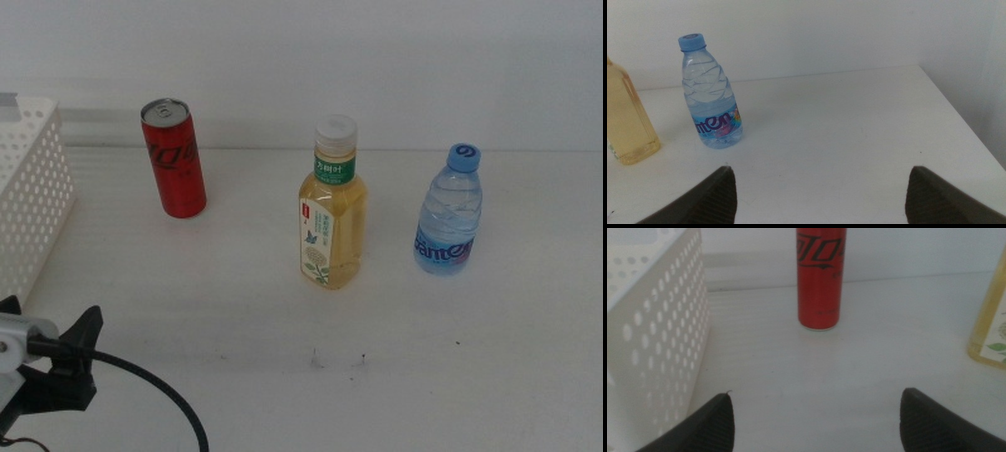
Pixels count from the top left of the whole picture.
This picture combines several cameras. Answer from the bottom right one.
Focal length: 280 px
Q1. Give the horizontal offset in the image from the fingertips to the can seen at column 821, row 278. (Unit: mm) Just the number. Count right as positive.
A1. 13

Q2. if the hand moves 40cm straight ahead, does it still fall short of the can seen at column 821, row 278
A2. no

